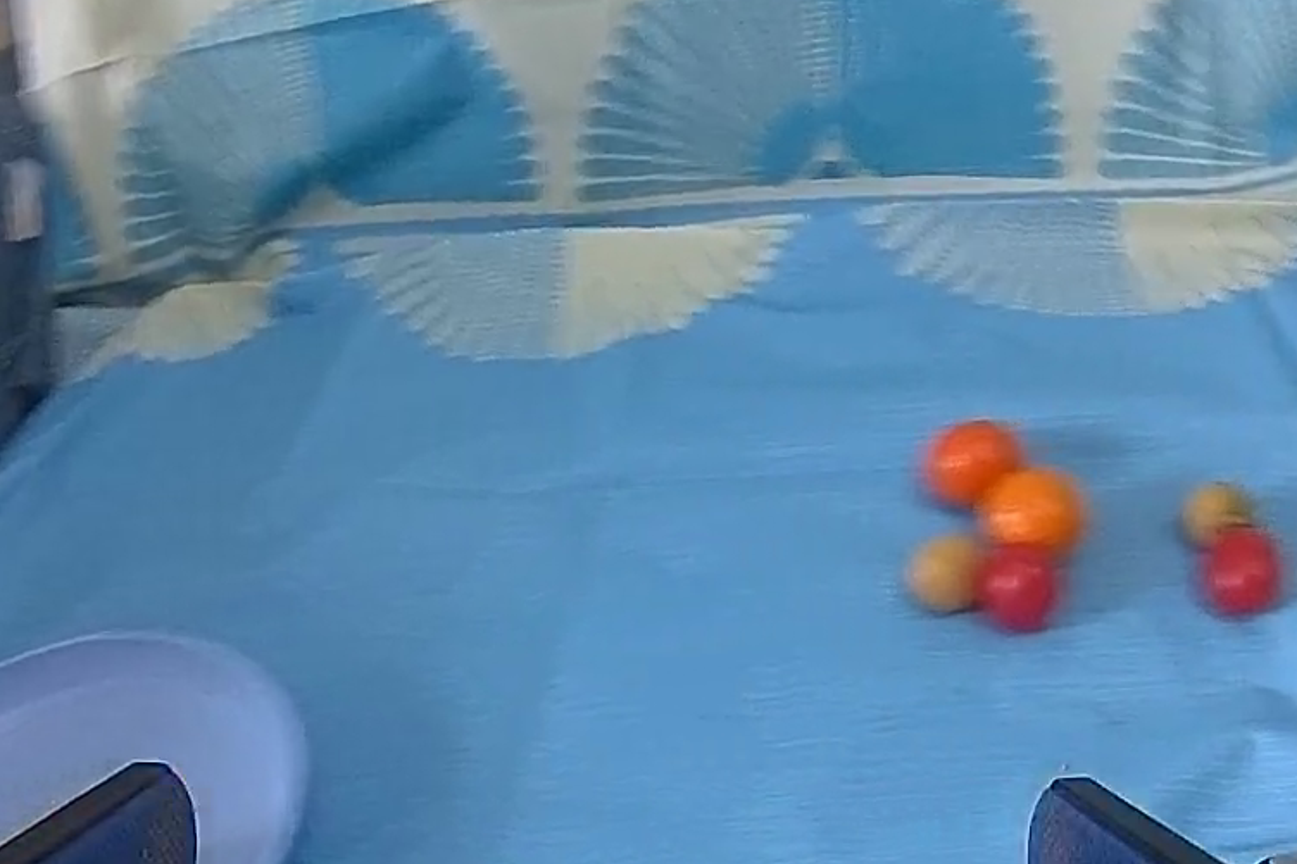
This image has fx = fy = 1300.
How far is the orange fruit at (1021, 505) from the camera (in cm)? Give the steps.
Physical size ≈ 4.0 cm
Endpoints: (980, 499), (1090, 516)
Size in the image = √((1090 − 980)² + (516 − 499)²) = 111 px
Depth = focal length × physical size ÷ size in the image = 1300 × 4.0 ÷ 111 = 46.8 cm
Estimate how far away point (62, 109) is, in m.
0.697
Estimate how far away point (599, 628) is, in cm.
46.8
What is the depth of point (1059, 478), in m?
0.440
